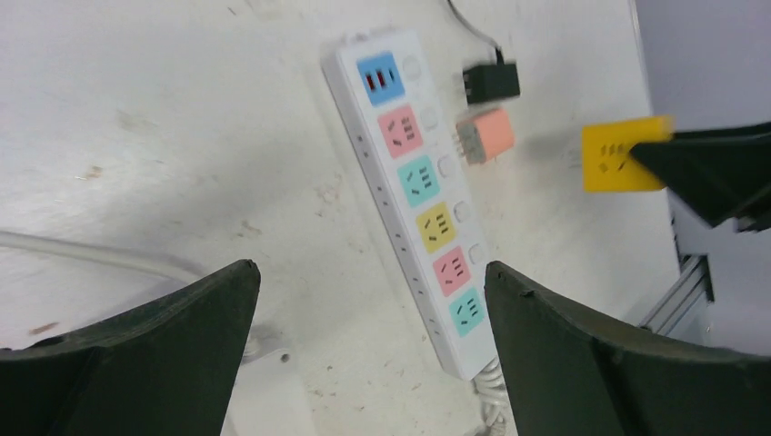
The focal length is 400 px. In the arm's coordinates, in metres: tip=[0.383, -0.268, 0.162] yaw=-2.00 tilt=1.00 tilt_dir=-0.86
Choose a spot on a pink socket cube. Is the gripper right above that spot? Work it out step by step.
Pink socket cube: pixel (451, 268)
Spot straight below the gripper: (260, 243)
Offset right in the image ≈ 0.154 m
Offset up in the image ≈ -0.024 m
Image right, in the arm's axes = (cos(yaw), sin(yaw)) = (cos(-2.00), sin(-2.00)) = (-0.416, -0.909)
Image up, in the arm's axes = (-sin(yaw), cos(yaw)) = (0.909, -0.416)
Move = offset right × image right + offset up × image up = 0.154 × (-0.416, -0.909) + (-0.024) × (0.909, -0.416) = (-0.086, -0.130) m
Target = tip + move = (0.383, -0.268) + (-0.086, -0.130) = (0.297, -0.398) m
Length of the move = √((-0.086)² + (-0.130)²) = 0.156 m
Lined up (within 0.02 m)? 0.156 ≥ 0.02, so no
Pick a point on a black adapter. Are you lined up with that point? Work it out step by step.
Black adapter: pixel (491, 79)
Spot straight below the gripper: (260, 243)
Offset right in the image ≈ 0.202 m
Offset up in the image ≈ 0.147 m
Image right, in the arm's axes = (cos(yaw), sin(yaw)) = (cos(-2.00), sin(-2.00)) = (-0.416, -0.909)
Image up, in the arm's axes = (-sin(yaw), cos(yaw)) = (0.909, -0.416)
Move = offset right × image right + offset up × image up = 0.202 × (-0.416, -0.909) + 0.147 × (0.909, -0.416) = (0.050, -0.245) m
Target = tip + move = (0.383, -0.268) + (0.050, -0.245) = (0.433, -0.513) m
Length of the move = √(0.050² + (-0.245)²) = 0.250 m
Lined up (within 0.02 m)? 0.250 ≥ 0.02, so no
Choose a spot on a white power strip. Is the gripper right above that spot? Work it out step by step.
White power strip: pixel (375, 67)
Spot straight below the gripper: (260, 243)
Offset right in the image ≈ 0.077 m
Offset up in the image ≈ 0.132 m
Image right, in the arm's axes = (cos(yaw), sin(yaw)) = (cos(-2.00), sin(-2.00)) = (-0.416, -0.909)
Image up, in the arm's axes = (-sin(yaw), cos(yaw)) = (0.909, -0.416)
Move = offset right × image right + offset up × image up = 0.077 × (-0.416, -0.909) + 0.132 × (0.909, -0.416) = (0.088, -0.125) m
Target = tip + move = (0.383, -0.268) + (0.088, -0.125) = (0.471, -0.393) m
Length of the move = √(0.088² + (-0.125)²) = 0.153 m
Lined up (within 0.02 m)? 0.153 ≥ 0.02, so no
